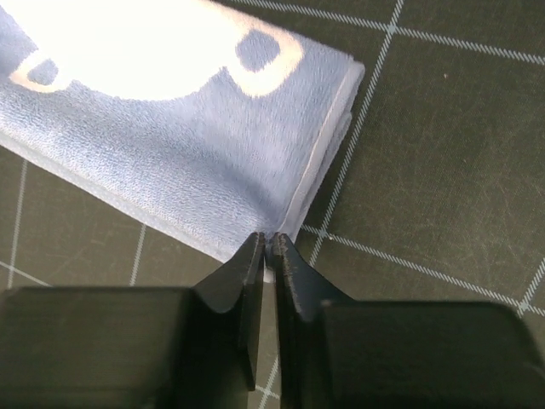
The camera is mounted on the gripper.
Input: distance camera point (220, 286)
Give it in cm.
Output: 8.5 cm
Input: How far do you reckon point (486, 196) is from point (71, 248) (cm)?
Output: 26.0 cm
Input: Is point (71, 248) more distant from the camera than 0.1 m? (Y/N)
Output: Y
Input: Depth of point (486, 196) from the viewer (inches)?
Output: 6.3 in
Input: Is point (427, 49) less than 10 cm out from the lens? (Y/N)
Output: N
